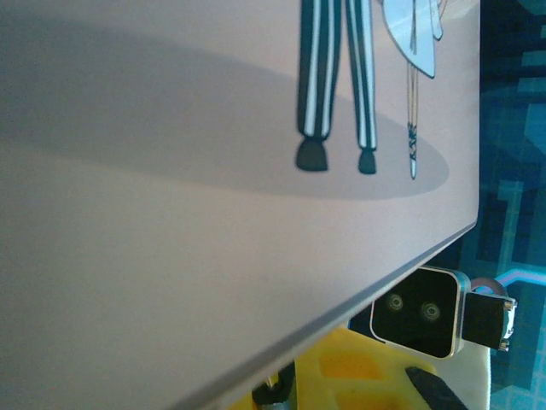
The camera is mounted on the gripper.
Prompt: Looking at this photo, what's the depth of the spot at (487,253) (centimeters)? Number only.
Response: 57.0

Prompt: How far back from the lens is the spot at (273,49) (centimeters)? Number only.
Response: 5.6

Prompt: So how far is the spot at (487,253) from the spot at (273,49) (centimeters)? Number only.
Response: 64.3

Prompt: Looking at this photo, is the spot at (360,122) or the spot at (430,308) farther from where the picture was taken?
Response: spot at (430,308)

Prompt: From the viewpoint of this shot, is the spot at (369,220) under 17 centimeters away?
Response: yes

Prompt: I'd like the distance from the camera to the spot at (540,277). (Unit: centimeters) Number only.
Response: 53.5

